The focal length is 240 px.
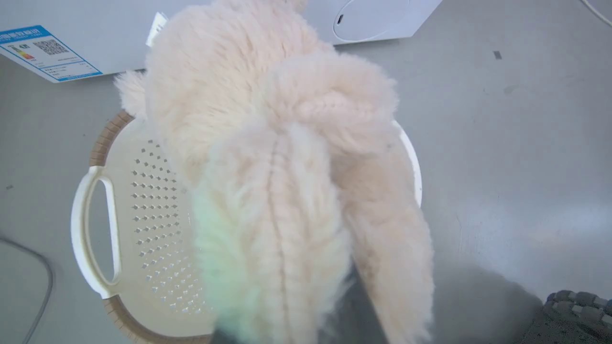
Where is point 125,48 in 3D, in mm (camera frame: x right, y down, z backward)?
(-246, -165, -321)

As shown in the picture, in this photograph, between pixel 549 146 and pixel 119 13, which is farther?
pixel 549 146

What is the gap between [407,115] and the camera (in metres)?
0.439

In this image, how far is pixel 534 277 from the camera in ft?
1.342

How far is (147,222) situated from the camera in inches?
10.30

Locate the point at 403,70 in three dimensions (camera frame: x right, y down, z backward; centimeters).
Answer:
(19.8, -18.6, -45.5)

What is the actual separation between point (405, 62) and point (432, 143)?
0.551 feet

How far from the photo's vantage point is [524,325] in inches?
15.52

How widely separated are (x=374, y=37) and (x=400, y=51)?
0.090 meters

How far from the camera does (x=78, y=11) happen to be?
0.251m

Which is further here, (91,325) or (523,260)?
(523,260)

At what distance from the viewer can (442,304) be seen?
38.7 centimetres

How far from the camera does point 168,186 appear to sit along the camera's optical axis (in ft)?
0.982

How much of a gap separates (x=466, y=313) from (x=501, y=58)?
0.516 meters

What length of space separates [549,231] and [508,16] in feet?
1.557

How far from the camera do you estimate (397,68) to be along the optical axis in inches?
17.87

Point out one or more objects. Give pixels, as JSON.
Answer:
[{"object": "white handle", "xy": [91, 229]}]

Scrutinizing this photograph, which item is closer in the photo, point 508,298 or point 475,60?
point 508,298
